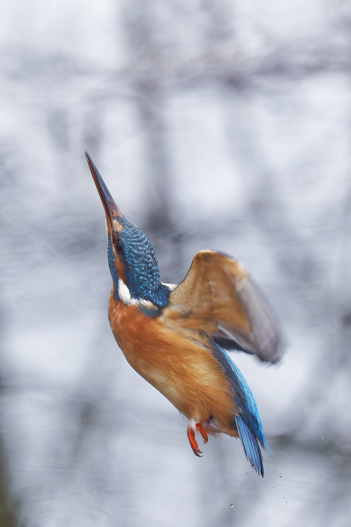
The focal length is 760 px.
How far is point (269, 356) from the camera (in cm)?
31.1
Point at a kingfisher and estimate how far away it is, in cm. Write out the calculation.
Position in the image: (190, 331)
Opposite edges: (85, 154), (262, 476)
Apparent span = sqrt((262 - 85)^2 + (476 - 154)^2) = 367 px
True span ≈ 16.2 cm
Depth = focal length * true span / apparent span = 760 * 16.2 / 367 = 33.5 cm
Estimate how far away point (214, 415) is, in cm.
35.2
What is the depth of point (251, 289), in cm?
29.5
